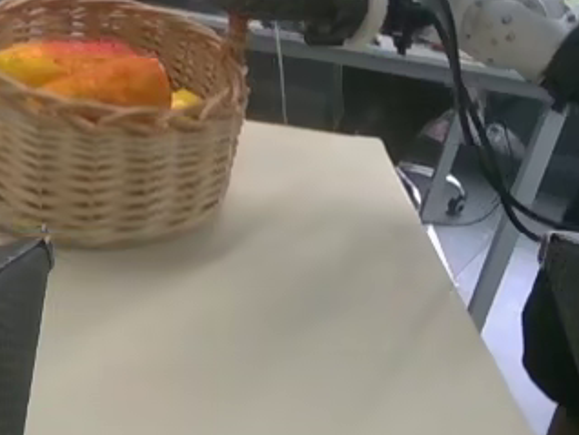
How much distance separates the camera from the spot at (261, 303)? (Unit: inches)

The depth is 16 inches.

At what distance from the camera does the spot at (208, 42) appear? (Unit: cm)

Around 50 centimetres.

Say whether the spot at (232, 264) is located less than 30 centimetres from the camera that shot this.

Nope

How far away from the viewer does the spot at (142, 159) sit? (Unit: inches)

16 inches or so.

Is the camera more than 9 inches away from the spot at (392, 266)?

Yep

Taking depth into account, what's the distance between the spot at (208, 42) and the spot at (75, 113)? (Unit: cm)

Somewhere around 15 centimetres.

